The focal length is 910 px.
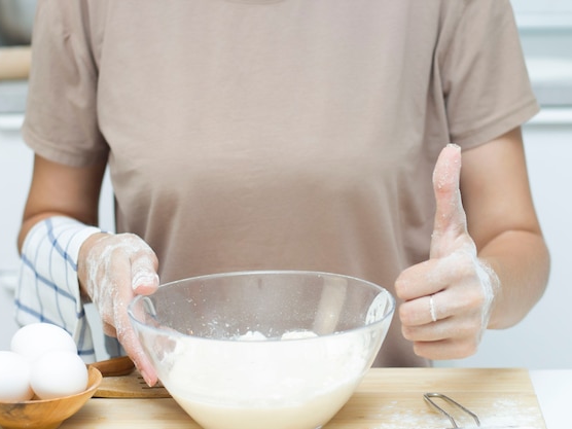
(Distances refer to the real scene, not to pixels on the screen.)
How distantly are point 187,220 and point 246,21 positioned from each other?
0.24 metres

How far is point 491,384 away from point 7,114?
1.09 metres

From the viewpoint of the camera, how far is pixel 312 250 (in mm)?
1042

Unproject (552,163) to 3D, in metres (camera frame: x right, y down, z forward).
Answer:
(0.46, -0.09, 1.57)

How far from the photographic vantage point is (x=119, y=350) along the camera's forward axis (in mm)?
1087

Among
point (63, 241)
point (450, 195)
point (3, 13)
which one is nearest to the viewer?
point (450, 195)

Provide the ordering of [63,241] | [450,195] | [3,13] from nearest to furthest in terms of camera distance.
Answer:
[450,195], [63,241], [3,13]

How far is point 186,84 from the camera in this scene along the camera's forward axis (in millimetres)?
1035

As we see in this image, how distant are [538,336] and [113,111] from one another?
916 mm

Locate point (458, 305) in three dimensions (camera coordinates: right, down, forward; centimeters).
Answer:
(14, 8, 75)

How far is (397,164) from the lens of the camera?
1023mm

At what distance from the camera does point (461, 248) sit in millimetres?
779

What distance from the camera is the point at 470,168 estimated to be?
105cm

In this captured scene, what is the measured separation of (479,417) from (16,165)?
1124 millimetres

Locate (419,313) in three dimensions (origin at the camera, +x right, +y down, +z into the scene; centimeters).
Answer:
(11, 8, 74)

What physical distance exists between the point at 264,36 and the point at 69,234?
312 millimetres

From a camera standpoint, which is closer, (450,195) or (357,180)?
(450,195)

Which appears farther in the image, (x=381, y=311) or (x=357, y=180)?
(x=357, y=180)

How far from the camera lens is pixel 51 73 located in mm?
1092

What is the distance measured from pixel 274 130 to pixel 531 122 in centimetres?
69

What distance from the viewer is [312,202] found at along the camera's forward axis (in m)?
1.02

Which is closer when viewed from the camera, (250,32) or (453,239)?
(453,239)

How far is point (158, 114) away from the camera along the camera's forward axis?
1.03 metres
